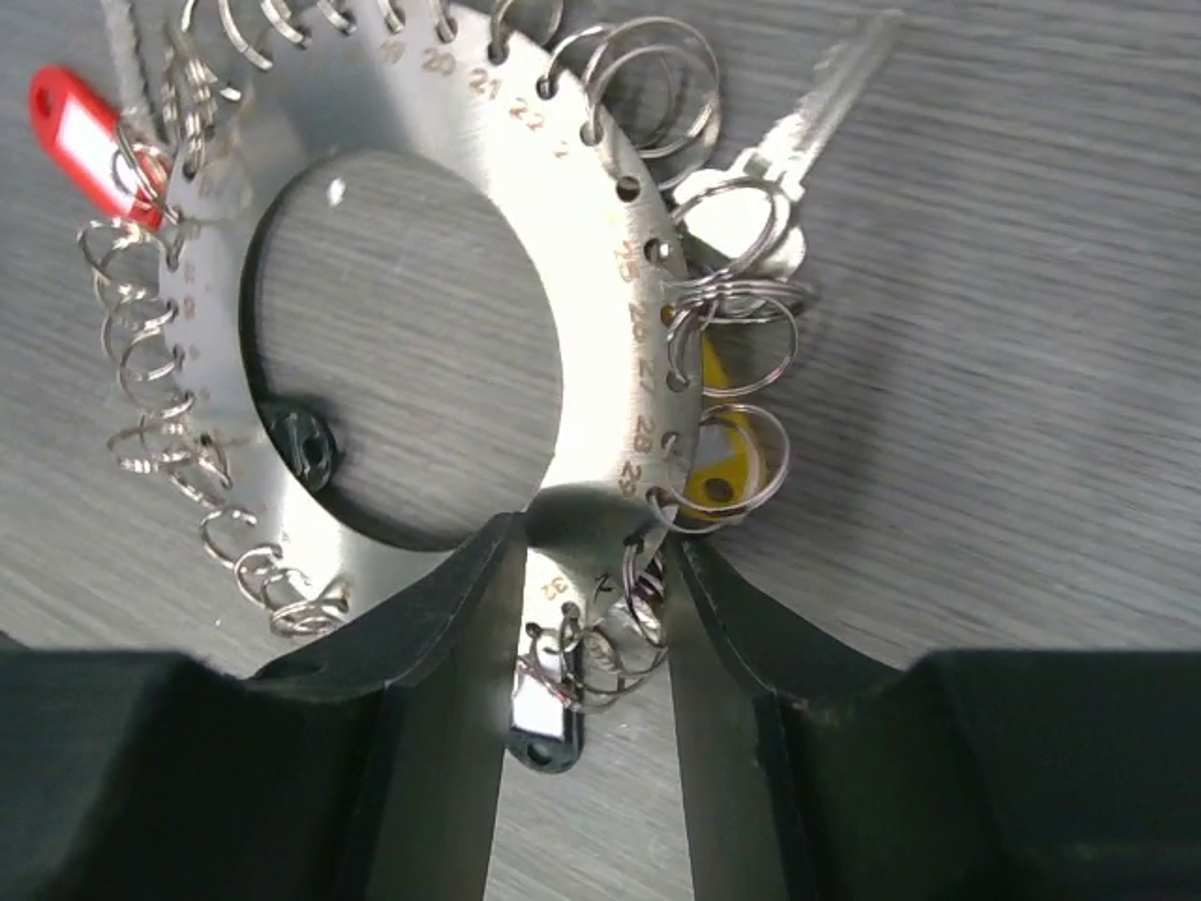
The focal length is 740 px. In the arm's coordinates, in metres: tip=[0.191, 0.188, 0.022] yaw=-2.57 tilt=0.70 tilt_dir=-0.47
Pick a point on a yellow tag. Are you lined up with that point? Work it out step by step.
Yellow tag: at (727, 468)
Where the gripper would land, going straight down: (589, 538)
Error right in the image ≈ 0.026 m
Error up in the image ≈ 0.017 m
Image right, in the arm's axes = (cos(yaw), sin(yaw)) = (cos(-2.57), sin(-2.57)) = (-0.841, -0.541)
Image up, in the arm's axes = (-sin(yaw), cos(yaw)) = (0.541, -0.841)
Move = error right * image right + error up * image up = 0.026 * (-0.841, -0.541) + 0.017 * (0.541, -0.841) = (-0.013, -0.028) m
Target = tip + move = (0.191, 0.188) + (-0.013, -0.028) = (0.178, 0.160) m
Distance to move = sqrt((-0.013)^2 + (-0.028)^2) = 0.031 m
Lined up (within 0.02 m)? 0.031 >= 0.02, so no
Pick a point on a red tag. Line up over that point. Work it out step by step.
Red tag: at (72, 121)
Where the gripper would land, going straight down: (589, 538)
Error right in the image ≈ -0.136 m
Error up in the image ≈ 0.085 m
Image right, in the arm's axes = (cos(yaw), sin(yaw)) = (cos(-2.57), sin(-2.57)) = (-0.841, -0.541)
Image up, in the arm's axes = (-sin(yaw), cos(yaw)) = (0.541, -0.841)
Move = error right * image right + error up * image up = -0.136 * (-0.841, -0.541) + 0.085 * (0.541, -0.841) = (0.160, 0.002) m
Target = tip + move = (0.191, 0.188) + (0.160, 0.002) = (0.351, 0.190) m
Distance to move = sqrt(0.160^2 + 0.002^2) = 0.160 m
Lined up to begin with (within 0.02 m)? 0.160 >= 0.02, so no
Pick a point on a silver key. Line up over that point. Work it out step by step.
Silver key: at (723, 226)
Where the gripper would land, going straight down: (589, 538)
Error right in the image ≈ 0.023 m
Error up in the image ≈ 0.060 m
Image right, in the arm's axes = (cos(yaw), sin(yaw)) = (cos(-2.57), sin(-2.57)) = (-0.841, -0.541)
Image up, in the arm's axes = (-sin(yaw), cos(yaw)) = (0.541, -0.841)
Move = error right * image right + error up * image up = 0.023 * (-0.841, -0.541) + 0.060 * (0.541, -0.841) = (0.013, -0.063) m
Target = tip + move = (0.191, 0.188) + (0.013, -0.063) = (0.204, 0.125) m
Distance to move = sqrt(0.013^2 + (-0.063)^2) = 0.064 m
Lined up to begin with (within 0.02 m)? 0.064 >= 0.02, so no
